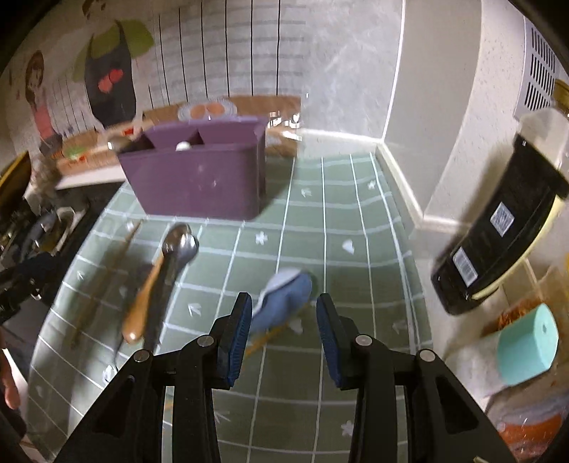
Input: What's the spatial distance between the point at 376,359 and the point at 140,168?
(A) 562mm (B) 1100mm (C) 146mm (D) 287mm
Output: (D) 287mm
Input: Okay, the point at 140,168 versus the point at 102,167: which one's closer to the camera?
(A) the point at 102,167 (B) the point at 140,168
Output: (B) the point at 140,168
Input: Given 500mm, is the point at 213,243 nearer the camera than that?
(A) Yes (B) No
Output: (A) Yes
